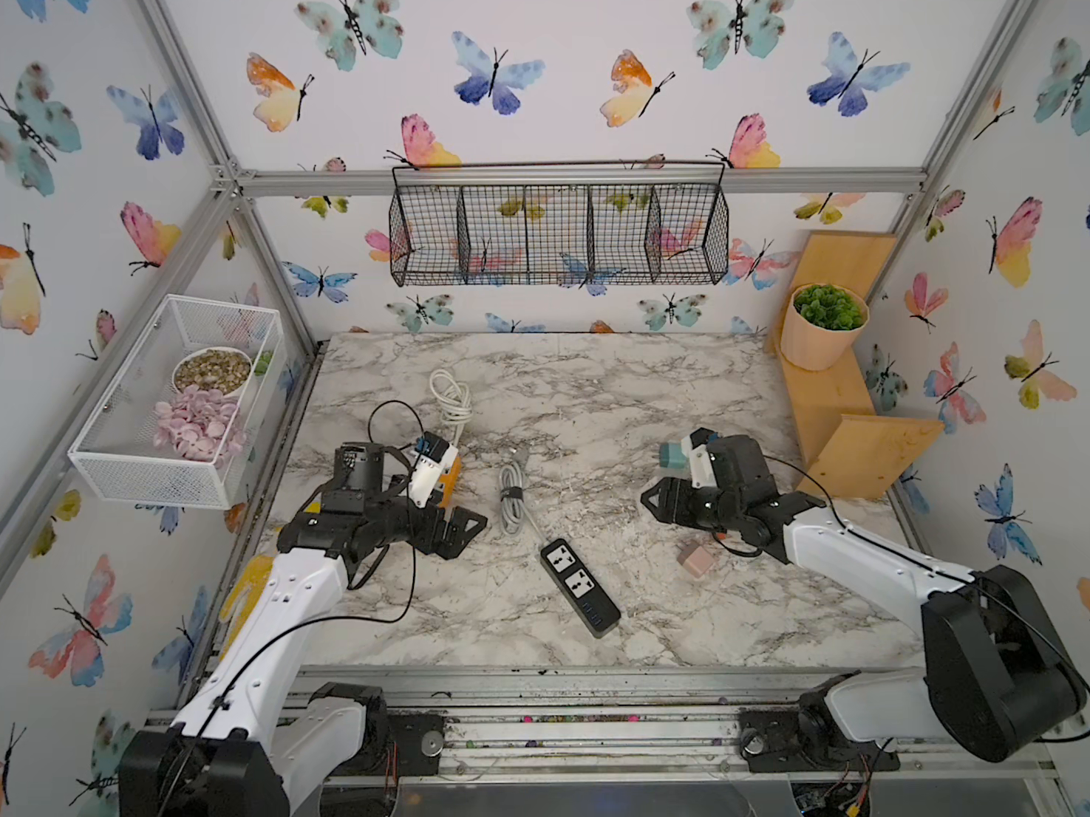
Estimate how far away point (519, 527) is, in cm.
95.0
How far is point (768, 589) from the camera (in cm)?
89.5
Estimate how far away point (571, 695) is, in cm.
81.7
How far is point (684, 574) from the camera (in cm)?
90.4
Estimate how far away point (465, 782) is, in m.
0.735
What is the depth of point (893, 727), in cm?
56.1
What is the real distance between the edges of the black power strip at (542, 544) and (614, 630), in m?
0.169
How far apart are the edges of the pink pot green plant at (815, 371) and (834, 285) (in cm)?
16.2
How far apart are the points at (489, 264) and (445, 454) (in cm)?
52.4
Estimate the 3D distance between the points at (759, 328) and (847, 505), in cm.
44.2
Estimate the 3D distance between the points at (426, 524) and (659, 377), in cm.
64.3
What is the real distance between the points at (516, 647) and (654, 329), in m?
0.745
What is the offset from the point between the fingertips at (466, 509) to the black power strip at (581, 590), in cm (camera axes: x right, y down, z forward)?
16.9, 13.5, 5.1
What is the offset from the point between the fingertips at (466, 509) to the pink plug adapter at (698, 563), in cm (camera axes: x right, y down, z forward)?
36.1, 10.4, 8.9
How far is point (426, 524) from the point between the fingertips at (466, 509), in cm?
10.6
